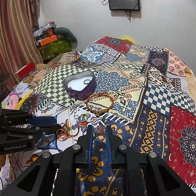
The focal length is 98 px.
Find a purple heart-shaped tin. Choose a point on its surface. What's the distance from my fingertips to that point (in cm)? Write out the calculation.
Where the fingertips would meet: at (98, 131), depth ≈ 12.9 cm
Purple heart-shaped tin: at (80, 92), depth ≈ 25.1 cm
Forward = object depth − fingertip depth = 25.1 − 12.9 = 12.2 cm
Right of the fingertips ≈ -4.5 cm
Down from the fingertips ≈ -6.6 cm
Distance = √(forward² + right² + down²) = √(12.2² + (-4.5)² + (-6.6)²) = 14.6 cm
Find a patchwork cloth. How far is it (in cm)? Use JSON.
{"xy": [156, 94], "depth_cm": 23.6}
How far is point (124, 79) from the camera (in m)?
0.303
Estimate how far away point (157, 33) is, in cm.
83.5
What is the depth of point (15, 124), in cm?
13.5
